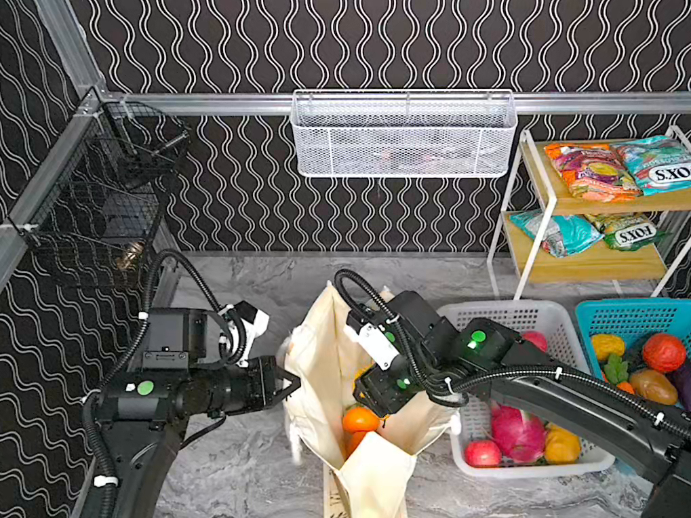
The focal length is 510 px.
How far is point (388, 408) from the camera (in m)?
0.677
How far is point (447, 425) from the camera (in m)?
0.682
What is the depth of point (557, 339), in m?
0.994
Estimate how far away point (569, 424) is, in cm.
60.2
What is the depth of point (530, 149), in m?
0.898
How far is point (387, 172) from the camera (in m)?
0.931
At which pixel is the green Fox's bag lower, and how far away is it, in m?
(628, 230), 1.009 m
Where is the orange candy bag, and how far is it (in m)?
(599, 173), 0.831 m
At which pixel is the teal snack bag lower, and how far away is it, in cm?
(566, 234), 100.7 cm
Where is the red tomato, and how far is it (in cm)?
(664, 352), 95.6 cm
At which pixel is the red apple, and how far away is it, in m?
(479, 453), 0.855 m
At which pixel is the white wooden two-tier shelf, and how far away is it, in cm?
(544, 179), 84.8 cm
